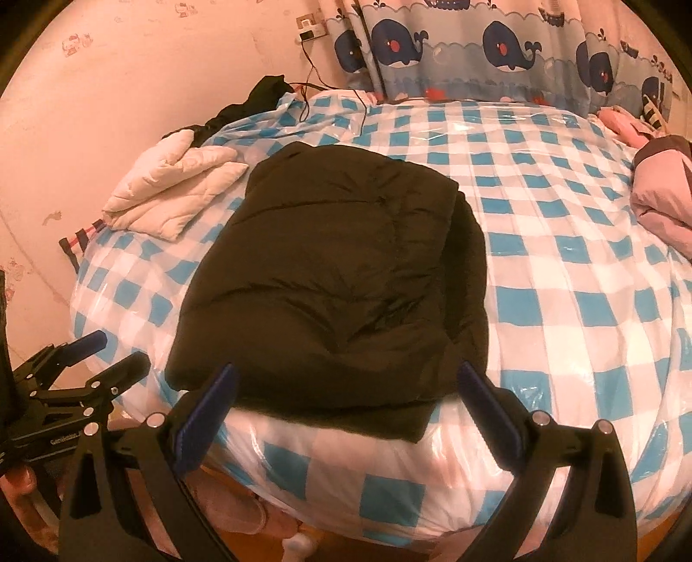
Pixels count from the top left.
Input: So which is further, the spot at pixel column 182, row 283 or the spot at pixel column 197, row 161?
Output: spot at pixel column 197, row 161
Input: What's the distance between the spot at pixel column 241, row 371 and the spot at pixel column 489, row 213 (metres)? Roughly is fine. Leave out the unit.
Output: 0.44
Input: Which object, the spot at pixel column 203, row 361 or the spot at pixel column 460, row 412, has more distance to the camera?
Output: spot at pixel column 460, row 412
